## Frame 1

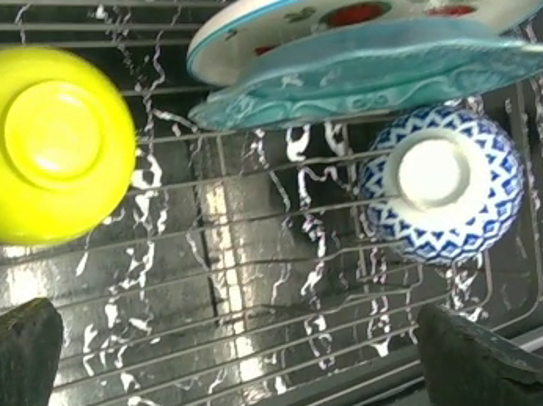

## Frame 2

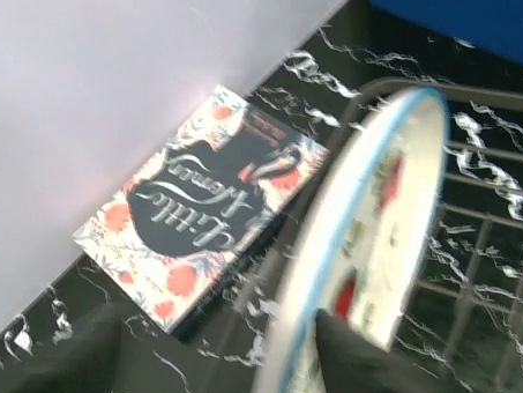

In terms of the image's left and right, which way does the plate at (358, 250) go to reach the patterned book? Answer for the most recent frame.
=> Left.
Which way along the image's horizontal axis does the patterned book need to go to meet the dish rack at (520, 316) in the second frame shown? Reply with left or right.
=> Right.
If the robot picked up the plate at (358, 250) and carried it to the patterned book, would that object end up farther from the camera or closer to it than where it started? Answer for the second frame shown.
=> Farther.
